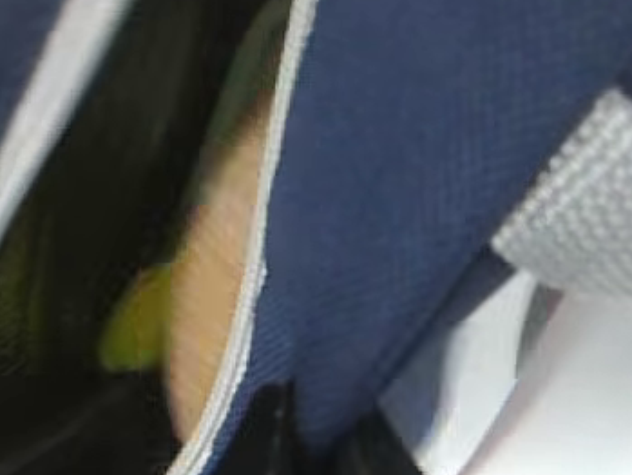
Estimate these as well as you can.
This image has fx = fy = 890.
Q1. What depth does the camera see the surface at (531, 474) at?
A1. 12.4 in

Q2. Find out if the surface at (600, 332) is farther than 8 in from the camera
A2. Yes

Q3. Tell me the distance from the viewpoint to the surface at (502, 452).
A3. 12.7 in

